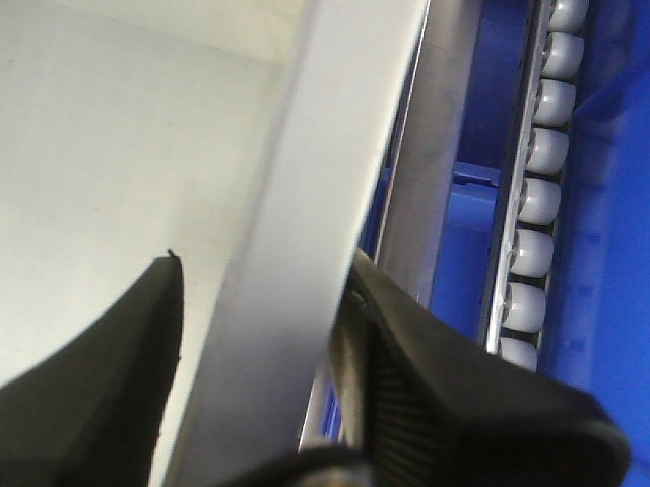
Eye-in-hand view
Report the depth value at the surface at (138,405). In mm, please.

79 millimeters

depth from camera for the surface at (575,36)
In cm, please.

33.5 centimeters

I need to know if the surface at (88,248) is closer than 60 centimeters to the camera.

yes

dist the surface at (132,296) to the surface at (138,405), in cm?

2.4 centimeters

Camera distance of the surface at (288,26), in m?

0.228 meters

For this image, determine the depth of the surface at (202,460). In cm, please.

8.1 centimeters

